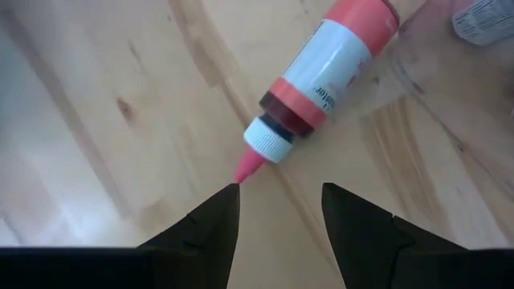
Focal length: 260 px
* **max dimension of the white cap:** 2.3cm.
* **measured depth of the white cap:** 12.1cm.
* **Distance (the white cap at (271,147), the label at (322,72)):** 4.0cm.
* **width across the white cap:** 1.3cm.
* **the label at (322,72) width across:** 2.8cm.
